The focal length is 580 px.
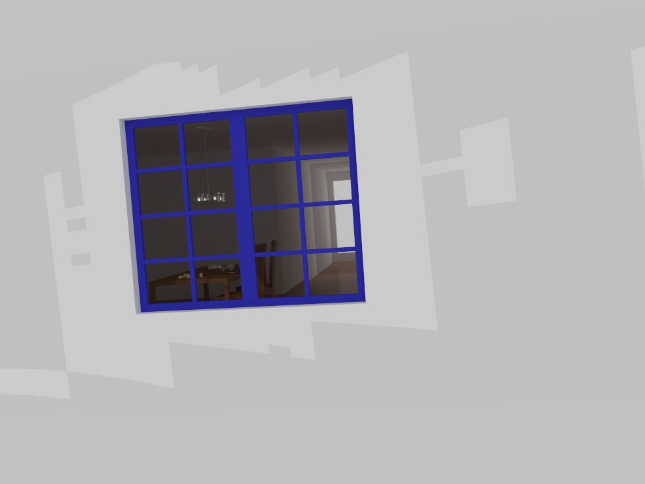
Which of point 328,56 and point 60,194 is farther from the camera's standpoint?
point 60,194

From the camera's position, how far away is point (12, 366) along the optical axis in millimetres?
4430

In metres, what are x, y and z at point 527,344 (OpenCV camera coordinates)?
(1.38, 0.69, 3.90)

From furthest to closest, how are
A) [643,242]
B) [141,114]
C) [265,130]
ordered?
[265,130], [141,114], [643,242]

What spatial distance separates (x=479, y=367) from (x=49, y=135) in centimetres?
351

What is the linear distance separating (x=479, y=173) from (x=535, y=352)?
1.26 m

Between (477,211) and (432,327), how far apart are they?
85cm

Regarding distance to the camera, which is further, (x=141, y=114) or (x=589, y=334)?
(x=141, y=114)

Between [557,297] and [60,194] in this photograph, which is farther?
[60,194]

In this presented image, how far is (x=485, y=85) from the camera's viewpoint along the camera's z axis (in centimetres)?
384

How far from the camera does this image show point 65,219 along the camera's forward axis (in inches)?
169

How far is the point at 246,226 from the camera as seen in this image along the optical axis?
420 centimetres

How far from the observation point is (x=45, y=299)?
436 centimetres

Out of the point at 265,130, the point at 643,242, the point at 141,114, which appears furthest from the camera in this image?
the point at 265,130

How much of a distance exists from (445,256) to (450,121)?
0.91 metres

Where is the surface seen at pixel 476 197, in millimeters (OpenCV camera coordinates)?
(1035, -296, 3889)

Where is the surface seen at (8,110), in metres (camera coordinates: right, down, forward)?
(-2.34, -0.98, 4.32)

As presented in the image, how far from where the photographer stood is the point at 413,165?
3.93 m

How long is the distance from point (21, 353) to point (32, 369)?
15cm

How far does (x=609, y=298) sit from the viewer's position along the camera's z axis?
12.5 ft

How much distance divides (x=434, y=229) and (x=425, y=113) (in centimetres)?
79

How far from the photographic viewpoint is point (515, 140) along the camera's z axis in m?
3.83

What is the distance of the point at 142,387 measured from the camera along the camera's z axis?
4.29 meters
